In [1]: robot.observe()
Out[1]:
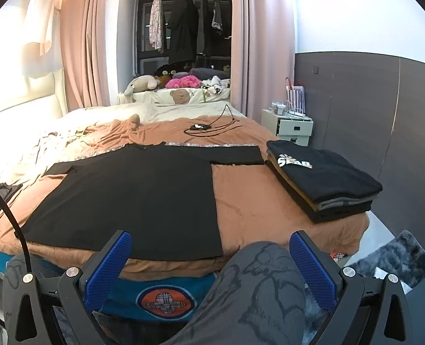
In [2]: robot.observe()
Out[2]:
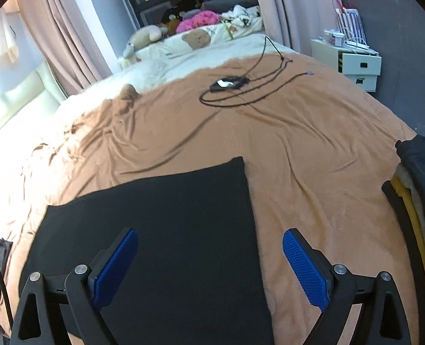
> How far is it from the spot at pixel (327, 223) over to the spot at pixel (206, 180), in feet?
A string stretched from the spot at pixel (327, 223) to the spot at pixel (206, 180) would measure 0.7ft.
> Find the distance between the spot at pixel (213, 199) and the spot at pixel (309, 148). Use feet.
The real-world distance between the spot at pixel (213, 199) and the spot at pixel (309, 148) is approximately 0.7ft.
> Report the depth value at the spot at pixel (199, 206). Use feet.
The estimated depth of the spot at pixel (199, 206) from the camera is 1.0ft.
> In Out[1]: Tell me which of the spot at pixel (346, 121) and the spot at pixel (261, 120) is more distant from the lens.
Of the spot at pixel (346, 121) and the spot at pixel (261, 120), the camera is farther from the spot at pixel (261, 120).
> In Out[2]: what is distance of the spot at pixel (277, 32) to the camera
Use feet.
The distance between the lens and the spot at pixel (277, 32) is 3.8ft.
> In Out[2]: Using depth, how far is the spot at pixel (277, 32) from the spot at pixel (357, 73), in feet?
The spot at pixel (277, 32) and the spot at pixel (357, 73) are 2.1ft apart.
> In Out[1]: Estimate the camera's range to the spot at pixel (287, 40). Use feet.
The camera's distance to the spot at pixel (287, 40) comes out to 5.6ft.
